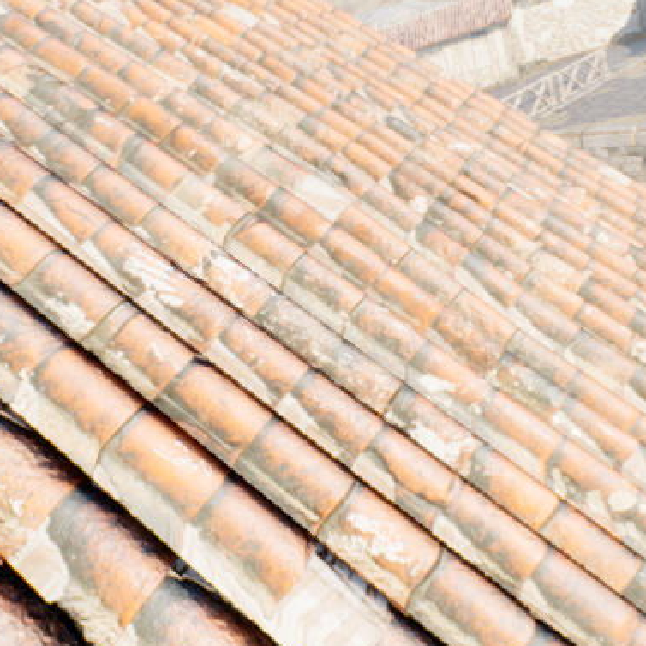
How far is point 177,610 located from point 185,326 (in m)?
0.63

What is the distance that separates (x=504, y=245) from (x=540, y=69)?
101 feet

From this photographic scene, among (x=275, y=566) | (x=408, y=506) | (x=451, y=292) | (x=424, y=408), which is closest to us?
(x=275, y=566)

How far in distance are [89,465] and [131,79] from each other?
1573 mm

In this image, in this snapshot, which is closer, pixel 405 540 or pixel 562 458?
pixel 405 540

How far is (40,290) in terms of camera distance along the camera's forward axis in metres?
1.26

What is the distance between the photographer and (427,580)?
121cm

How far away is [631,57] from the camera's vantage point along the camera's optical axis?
2370 centimetres

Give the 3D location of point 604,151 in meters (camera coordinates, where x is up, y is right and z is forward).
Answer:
(4.90, 7.84, 15.60)

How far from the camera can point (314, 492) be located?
122cm

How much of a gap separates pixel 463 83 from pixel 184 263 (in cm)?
266

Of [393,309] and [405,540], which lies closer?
[405,540]

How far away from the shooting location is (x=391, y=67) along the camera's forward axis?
3.17 m

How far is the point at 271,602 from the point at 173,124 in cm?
151

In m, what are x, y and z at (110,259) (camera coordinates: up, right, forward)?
(0.17, -0.56, 1.40)

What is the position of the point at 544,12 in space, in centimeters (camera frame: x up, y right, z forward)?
(1677, 1183, 2867)

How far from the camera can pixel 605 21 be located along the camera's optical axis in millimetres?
28244

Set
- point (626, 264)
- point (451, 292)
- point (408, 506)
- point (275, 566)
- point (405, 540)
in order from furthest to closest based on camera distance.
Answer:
point (626, 264)
point (451, 292)
point (408, 506)
point (405, 540)
point (275, 566)

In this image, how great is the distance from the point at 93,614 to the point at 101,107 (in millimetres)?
1580

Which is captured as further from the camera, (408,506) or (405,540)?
(408,506)

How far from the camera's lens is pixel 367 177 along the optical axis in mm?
2137

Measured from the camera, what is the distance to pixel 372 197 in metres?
2.11

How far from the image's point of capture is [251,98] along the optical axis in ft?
7.48
